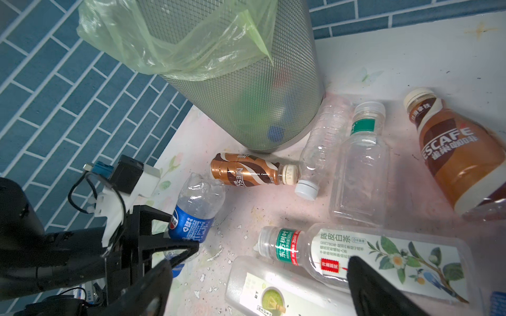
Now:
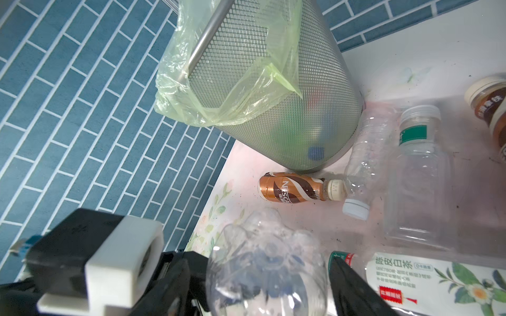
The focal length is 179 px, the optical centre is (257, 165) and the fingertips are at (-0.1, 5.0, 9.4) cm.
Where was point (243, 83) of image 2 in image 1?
[209, 26]
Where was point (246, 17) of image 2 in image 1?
out of view
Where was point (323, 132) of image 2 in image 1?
[285, 113]
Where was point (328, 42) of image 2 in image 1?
[304, 14]
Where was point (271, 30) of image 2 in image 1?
out of view
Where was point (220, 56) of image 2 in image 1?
out of view
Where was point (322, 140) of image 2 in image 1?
[283, 121]
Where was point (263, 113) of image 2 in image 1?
[228, 73]
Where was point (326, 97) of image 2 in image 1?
[294, 75]
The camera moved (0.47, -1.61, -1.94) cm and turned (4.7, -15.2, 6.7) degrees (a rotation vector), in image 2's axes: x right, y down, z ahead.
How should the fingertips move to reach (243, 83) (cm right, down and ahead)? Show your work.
Match in image 1: (209, 26)
Lens distortion: small
Without the rotation = (209, 26) rotated by (-4.7, 15.2, -6.7) degrees = (245, 57)
Parallax in y = 57 - 83 = -26 px
Pixels from centre = 57 - 165 = -108 px
Depth = (focal length · move down - pixels from centre · move ahead) / parallax = (179 · (-1.61) - (-108) · (-1.94)) / (-26) = (-288.19 - 209.52) / (-26) = -497.71 / (-26) = 19.1 cm
Right of the camera ≈ -1.5 cm
Down from the camera ≈ -8.3 cm
From the fingertips = (right, down, depth) - fingertips = (-1.5, -8.3, 19.1) - (-0.1, 5.0, 9.4) = (-1.4, -13.3, 9.7) cm
Is that point where the fingertips would close? no
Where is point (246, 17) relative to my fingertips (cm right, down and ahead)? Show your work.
Match in image 1: out of view, so can't triangulate
Depth by eye ≈ 16.3 cm
Right of the camera ≈ -1.0 cm
Down from the camera ≈ -12.7 cm
From the fingertips = (right, down, depth) - fingertips = (-1.0, -12.7, 16.3) - (-0.1, 5.0, 9.4) = (-0.9, -17.7, 6.9) cm
Is that point where the fingertips would close? no
